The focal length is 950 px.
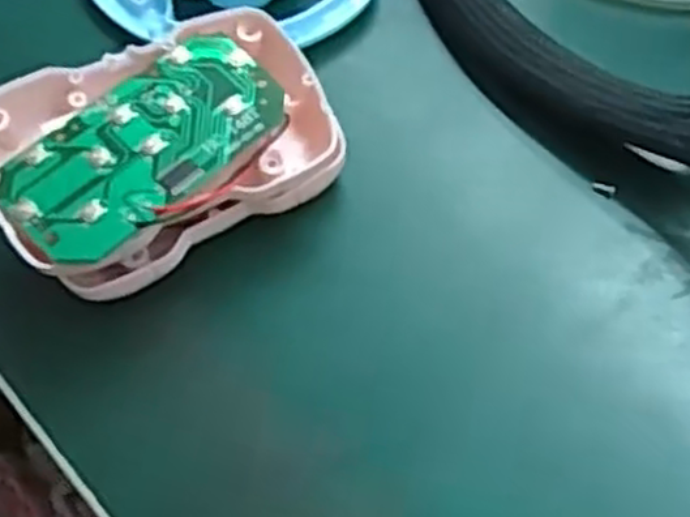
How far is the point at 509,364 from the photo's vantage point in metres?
0.27

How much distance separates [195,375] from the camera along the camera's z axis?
27.6cm

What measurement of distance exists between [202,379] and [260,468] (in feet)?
0.10

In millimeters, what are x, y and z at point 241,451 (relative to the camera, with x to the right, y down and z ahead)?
(-28, 53, 269)

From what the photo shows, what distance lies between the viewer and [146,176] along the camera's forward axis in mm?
255

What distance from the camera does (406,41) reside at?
31.8cm

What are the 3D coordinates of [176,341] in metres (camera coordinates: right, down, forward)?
(-0.047, 0.024, 0.279)

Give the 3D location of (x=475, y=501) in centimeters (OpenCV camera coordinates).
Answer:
(3.5, 6.6, 25.5)

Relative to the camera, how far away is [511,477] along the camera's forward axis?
255 millimetres

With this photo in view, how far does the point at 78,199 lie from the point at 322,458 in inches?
3.74

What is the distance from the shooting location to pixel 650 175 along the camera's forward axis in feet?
0.94

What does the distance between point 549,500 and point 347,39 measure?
0.16 meters

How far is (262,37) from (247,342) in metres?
0.09

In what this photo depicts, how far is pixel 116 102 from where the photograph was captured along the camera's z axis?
0.866 feet

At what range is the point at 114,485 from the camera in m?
0.26

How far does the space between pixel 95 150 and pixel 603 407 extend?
0.15m

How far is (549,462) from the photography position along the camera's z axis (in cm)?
25.4
